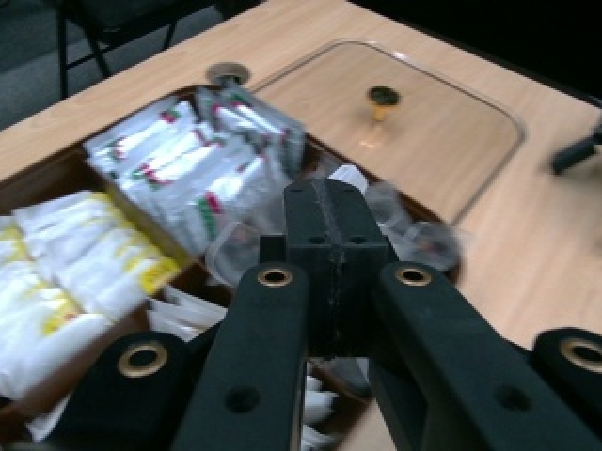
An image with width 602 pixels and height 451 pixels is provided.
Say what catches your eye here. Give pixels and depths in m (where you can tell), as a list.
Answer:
- white-and-yellow packets (51, 273): 0.252 m
- silver packets (202, 164): 0.272 m
- little clear creamer cups (418, 243)

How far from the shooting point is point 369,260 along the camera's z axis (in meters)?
0.087

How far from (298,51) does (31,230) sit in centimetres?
35.6

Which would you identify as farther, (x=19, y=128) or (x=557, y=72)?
(x=557, y=72)

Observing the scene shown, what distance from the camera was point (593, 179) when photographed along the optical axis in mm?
398

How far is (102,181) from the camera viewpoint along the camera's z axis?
0.283 meters

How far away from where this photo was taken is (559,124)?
1.467 feet

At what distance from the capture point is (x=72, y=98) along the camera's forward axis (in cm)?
40.7

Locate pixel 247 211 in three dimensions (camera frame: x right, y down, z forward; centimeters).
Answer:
(-3.6, -0.9, 26.9)

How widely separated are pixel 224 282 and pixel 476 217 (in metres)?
0.235

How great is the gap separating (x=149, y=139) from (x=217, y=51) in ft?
0.766

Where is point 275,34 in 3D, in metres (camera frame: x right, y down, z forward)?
(-0.032, -0.240, 0.512)

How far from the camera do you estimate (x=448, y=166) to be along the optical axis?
1.279 ft

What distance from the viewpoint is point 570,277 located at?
32.6 cm

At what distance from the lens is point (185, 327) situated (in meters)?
0.219

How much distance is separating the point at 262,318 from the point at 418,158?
0.355 m

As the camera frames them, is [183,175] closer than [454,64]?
Yes

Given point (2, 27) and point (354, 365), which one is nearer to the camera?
point (354, 365)
